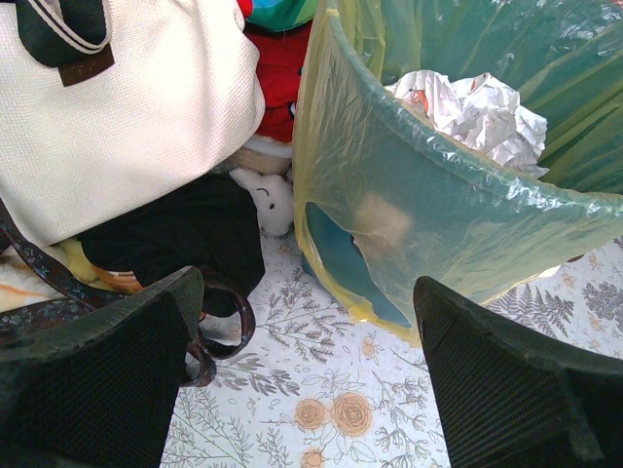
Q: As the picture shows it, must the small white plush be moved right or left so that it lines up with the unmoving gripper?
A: right
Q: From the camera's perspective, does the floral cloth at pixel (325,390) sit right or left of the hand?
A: right
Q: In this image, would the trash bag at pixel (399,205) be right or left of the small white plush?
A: right
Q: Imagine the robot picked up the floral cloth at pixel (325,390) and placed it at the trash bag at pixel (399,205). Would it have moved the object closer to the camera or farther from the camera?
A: closer
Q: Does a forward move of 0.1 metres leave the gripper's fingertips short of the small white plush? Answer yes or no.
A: yes
